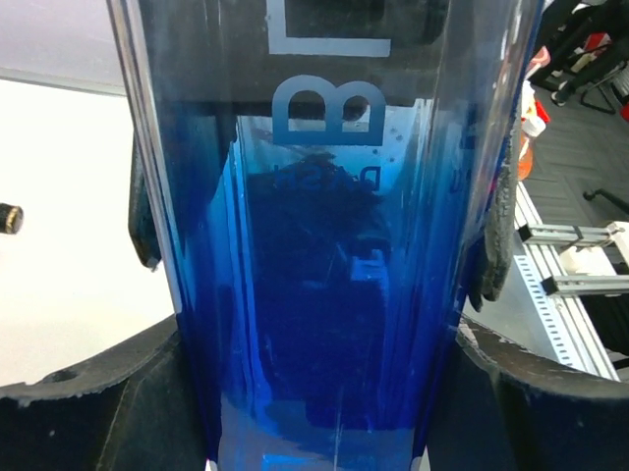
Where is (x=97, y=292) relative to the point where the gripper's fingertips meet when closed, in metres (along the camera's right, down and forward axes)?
(-0.247, 0.046, 0.335)

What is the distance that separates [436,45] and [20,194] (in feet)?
1.890

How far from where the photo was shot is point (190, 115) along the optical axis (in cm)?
7.1

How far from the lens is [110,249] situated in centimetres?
51.4

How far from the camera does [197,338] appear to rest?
0.298 feet

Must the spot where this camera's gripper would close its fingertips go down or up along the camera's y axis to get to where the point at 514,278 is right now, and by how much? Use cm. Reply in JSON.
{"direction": "down", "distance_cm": 6.0}

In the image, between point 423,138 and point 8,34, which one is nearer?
point 423,138

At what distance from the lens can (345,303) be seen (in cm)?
8.5

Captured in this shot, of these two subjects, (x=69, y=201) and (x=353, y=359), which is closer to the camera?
(x=353, y=359)

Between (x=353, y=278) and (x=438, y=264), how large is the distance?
0.66 inches

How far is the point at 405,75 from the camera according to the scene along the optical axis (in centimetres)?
6.7

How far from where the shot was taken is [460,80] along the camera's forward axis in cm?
6.7

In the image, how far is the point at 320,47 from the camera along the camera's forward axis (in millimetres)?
66

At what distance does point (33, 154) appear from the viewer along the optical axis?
0.541m

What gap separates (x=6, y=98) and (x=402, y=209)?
0.673 m

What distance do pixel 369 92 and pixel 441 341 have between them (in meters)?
0.054

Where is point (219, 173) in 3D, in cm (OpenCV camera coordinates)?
(-1.7, -1.1, 7.5)

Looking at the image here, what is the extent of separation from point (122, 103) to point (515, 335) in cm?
72.3

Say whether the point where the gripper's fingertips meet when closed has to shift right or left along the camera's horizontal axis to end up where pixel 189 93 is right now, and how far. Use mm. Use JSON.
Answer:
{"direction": "left", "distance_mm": 21}

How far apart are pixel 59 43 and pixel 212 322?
2.315ft

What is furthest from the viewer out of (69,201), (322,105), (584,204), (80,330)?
(584,204)

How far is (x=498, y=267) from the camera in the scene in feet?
0.273

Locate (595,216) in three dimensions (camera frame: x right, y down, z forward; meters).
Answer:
(1.541, -0.105, 2.281)

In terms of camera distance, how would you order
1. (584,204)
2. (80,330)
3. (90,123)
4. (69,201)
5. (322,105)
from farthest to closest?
(584,204)
(90,123)
(69,201)
(80,330)
(322,105)

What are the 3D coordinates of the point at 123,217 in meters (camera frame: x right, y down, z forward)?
(-0.242, -0.023, 0.542)

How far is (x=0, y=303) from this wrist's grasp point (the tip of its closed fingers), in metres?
0.441

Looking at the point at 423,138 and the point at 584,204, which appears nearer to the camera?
the point at 423,138
